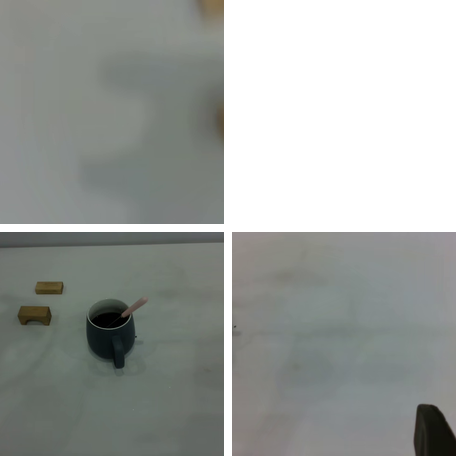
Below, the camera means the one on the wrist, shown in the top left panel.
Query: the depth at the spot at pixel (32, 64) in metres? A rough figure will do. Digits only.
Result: 0.53
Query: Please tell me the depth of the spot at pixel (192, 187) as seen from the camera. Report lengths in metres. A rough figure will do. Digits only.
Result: 0.50
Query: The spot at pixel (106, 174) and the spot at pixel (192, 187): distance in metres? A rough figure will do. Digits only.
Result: 0.07
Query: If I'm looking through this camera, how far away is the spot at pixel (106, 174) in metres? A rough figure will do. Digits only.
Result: 0.51
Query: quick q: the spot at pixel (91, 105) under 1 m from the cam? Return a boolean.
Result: true
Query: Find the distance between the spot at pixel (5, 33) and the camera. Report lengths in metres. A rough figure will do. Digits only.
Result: 0.53
